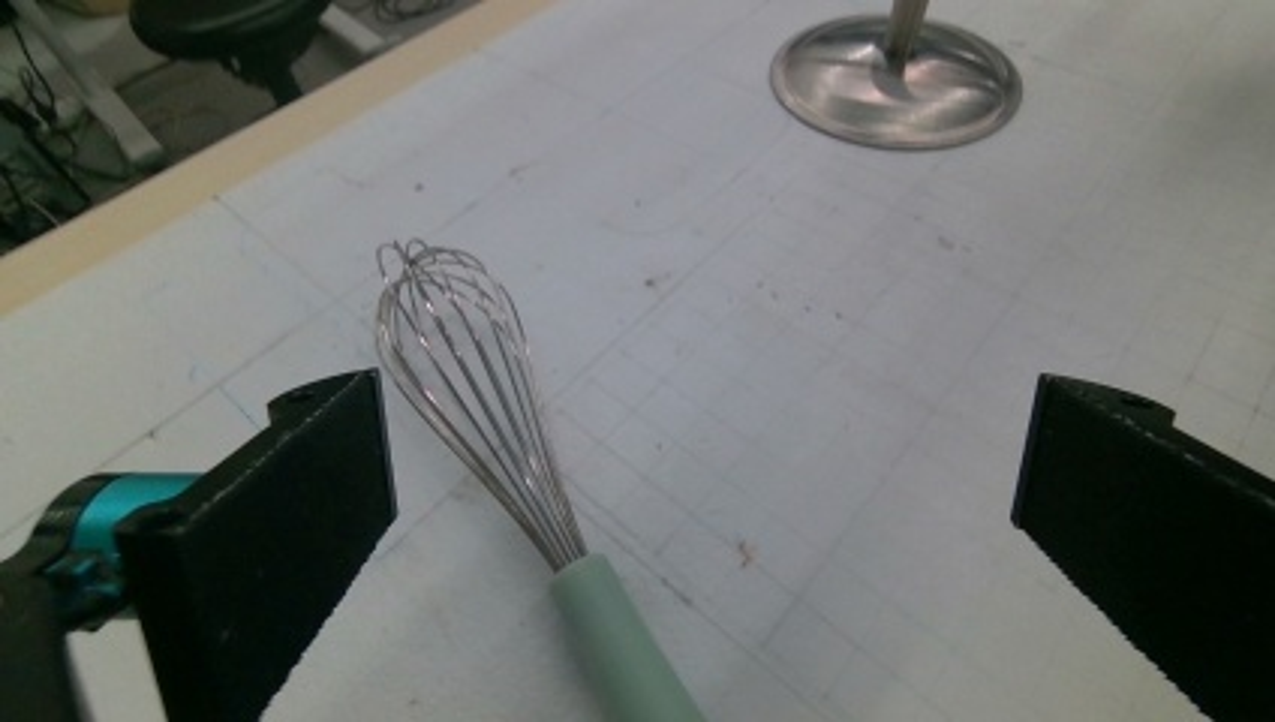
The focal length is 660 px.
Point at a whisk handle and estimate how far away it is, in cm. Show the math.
Position in the image: (626, 666)
Edge pixels: (588, 672), (647, 635)
Apparent span = √((647 - 588)² + (672 - 635)²) = 70 px
True span ≈ 2.1 cm
Distance from the camera = focal length × true span / apparent span = 660 × 2.1 / 70 = 19.8 cm
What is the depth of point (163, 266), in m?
0.349
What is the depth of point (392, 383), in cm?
29.2
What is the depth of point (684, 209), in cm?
34.9
